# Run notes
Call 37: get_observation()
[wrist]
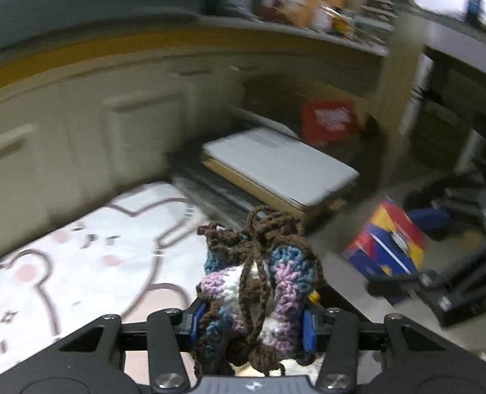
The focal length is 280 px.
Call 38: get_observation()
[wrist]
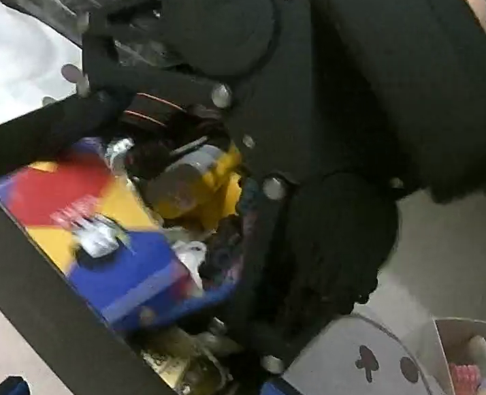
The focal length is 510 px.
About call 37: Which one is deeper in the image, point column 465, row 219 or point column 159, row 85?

point column 159, row 85

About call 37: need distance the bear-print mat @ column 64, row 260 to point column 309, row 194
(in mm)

443

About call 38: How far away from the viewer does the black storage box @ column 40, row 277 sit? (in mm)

196

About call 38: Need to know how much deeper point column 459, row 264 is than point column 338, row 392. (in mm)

567

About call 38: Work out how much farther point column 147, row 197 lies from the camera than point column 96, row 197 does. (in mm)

46

